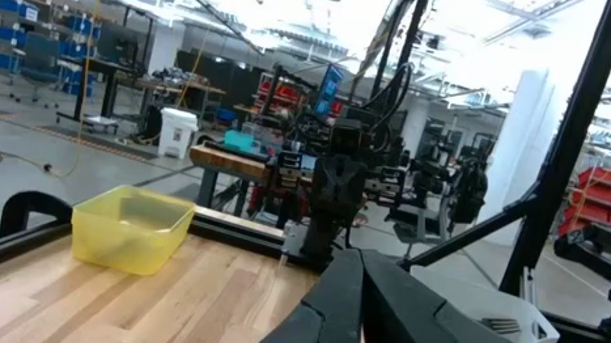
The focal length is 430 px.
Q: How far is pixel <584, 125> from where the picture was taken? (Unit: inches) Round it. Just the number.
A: 27
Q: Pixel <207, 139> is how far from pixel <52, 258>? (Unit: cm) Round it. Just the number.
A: 159
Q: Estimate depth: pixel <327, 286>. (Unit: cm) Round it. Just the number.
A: 8
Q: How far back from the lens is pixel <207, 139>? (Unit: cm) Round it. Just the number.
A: 211
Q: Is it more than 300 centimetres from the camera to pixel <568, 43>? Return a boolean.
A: True
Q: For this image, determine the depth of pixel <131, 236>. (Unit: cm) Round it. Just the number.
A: 55
